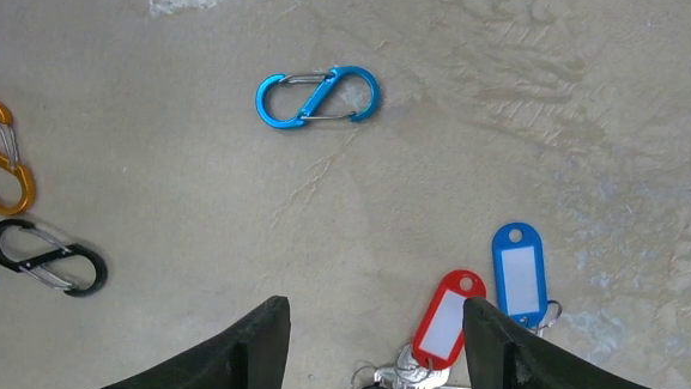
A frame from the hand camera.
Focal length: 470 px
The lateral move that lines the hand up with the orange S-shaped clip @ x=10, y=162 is 0.159 m left.
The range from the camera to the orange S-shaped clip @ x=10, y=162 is 0.202 m.
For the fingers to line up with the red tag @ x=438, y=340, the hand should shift 0.028 m right.
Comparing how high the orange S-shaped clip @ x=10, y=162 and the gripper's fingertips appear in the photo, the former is higher.
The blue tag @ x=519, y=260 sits 0.089 m from the gripper's fingertips.
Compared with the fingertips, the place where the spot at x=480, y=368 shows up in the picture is lower.
